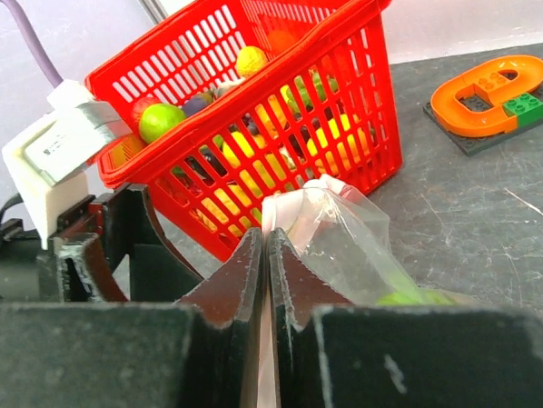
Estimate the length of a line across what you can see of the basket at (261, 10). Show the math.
True size ≈ 29.8 cm
Edges: (102, 177), (385, 45)
Apparent size = √((385 − 102)² + (177 − 45)²) = 312 px
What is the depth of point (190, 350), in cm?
3.2
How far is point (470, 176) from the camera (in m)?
0.461
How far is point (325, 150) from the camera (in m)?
0.426
